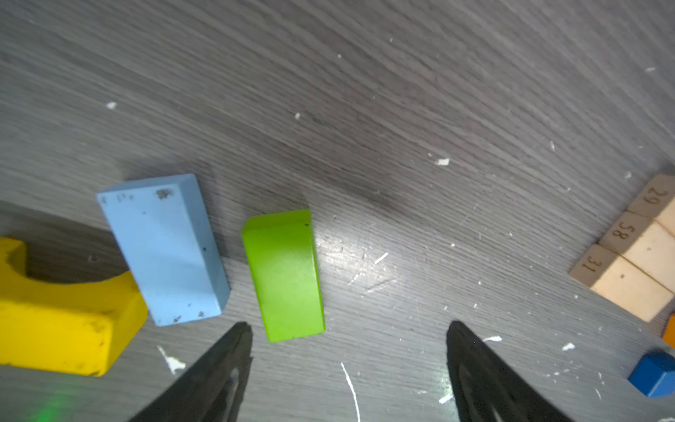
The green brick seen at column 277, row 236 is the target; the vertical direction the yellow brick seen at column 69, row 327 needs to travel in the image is up.
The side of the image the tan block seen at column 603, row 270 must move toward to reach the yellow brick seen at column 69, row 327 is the left.
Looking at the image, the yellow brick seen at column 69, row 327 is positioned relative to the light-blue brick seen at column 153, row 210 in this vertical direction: down.
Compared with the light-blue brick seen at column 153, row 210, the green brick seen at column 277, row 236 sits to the right in the photo.
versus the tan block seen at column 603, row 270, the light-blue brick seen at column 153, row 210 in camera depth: closer
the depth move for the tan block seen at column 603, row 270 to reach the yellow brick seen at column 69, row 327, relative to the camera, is closer
